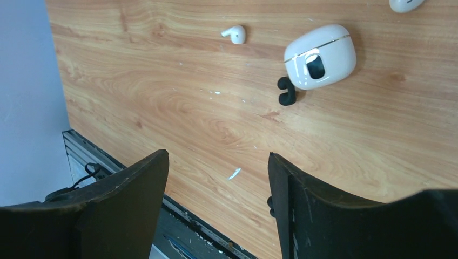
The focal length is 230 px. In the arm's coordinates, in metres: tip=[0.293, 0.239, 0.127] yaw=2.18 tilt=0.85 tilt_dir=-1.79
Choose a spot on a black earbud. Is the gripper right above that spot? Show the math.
Black earbud: at (287, 98)
Going straight down, the gripper lands at: (288, 120)
Error right in the image ≈ 0.003 m
Error up in the image ≈ 0.025 m
Image right, in the arm's axes = (cos(yaw), sin(yaw)) = (cos(2.18), sin(2.18)) = (-0.572, 0.820)
Image up, in the arm's axes = (-sin(yaw), cos(yaw)) = (-0.820, -0.572)
Move = error right × image right + error up × image up = 0.003 × (-0.572, 0.820) + 0.025 × (-0.820, -0.572) = (-0.022, -0.012) m
New position = tip + move = (0.293, 0.239) + (-0.022, -0.012) = (0.271, 0.227) m
Distance to move = √((-0.022)² + (-0.012)²) = 0.025 m
Lined up (within 0.02 m)? 0.025 ≥ 0.02, so no
